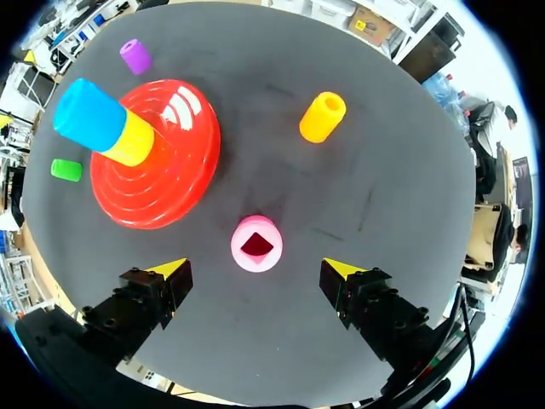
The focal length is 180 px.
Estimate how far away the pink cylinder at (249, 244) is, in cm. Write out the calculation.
Real size ≈ 3.3 cm
Edges: (231, 244), (282, 244)
Size in the image = 282 - 231 = 51 px
Depth = focal length · real size / size in the image = 180 · 3.3 / 51 = 11.6 cm
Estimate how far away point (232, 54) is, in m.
0.179
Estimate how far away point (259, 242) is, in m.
0.113
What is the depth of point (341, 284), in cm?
7.4
